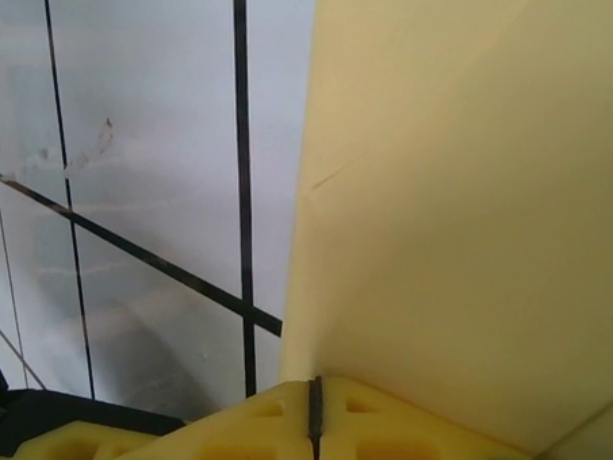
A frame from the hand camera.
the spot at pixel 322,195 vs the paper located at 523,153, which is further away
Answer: spot at pixel 322,195
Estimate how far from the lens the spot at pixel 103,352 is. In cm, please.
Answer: 18.4
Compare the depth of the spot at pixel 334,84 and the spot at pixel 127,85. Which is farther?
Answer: spot at pixel 127,85
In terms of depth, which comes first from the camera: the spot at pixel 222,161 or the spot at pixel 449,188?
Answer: spot at pixel 449,188
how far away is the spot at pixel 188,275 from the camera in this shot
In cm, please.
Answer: 12.8
